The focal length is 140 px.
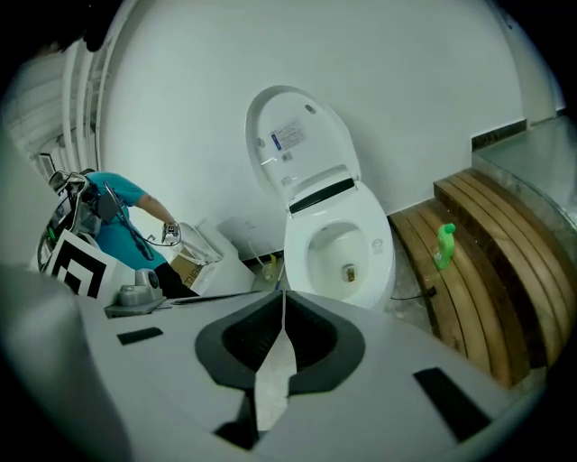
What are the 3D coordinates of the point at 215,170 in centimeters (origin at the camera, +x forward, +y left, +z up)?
(72.6, 41.0, 34.3)

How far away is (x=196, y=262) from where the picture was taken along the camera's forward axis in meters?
1.021

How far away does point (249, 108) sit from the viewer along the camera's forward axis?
0.467 meters

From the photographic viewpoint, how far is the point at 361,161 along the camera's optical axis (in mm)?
561

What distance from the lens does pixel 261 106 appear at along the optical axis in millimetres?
474

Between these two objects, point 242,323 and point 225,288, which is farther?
point 225,288

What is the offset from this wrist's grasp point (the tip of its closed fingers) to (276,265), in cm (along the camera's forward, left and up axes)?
(103.4, 6.7, -26.7)

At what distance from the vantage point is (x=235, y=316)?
0.066m

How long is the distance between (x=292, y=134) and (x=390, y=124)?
45.2 cm

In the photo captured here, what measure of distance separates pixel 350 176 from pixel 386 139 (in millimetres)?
291

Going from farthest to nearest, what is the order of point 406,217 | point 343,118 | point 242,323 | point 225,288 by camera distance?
1. point 225,288
2. point 406,217
3. point 343,118
4. point 242,323

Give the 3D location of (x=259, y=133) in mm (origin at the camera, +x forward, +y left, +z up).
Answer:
(538, 116, 427)

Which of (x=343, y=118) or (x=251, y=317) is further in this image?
(x=343, y=118)

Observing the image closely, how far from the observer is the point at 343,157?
1.601ft

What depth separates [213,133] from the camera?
0.585 metres

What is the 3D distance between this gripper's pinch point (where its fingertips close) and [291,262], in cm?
36.7

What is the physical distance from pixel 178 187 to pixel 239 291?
36.18 inches

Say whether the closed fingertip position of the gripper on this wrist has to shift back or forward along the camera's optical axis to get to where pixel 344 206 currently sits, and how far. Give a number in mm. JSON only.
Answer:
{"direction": "forward", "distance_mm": 374}

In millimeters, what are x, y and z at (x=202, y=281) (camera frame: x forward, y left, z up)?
(912, 632, -411)

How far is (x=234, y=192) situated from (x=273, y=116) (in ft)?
1.594

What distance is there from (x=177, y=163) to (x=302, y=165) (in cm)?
81.5

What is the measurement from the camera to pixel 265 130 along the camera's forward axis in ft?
1.720

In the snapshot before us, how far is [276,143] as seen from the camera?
544mm

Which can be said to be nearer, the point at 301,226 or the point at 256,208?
the point at 301,226

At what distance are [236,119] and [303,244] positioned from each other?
2.142 ft

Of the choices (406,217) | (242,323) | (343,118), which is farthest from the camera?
(406,217)

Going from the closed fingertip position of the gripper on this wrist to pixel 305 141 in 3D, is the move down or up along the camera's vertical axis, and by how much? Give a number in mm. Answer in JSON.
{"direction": "up", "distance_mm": 417}
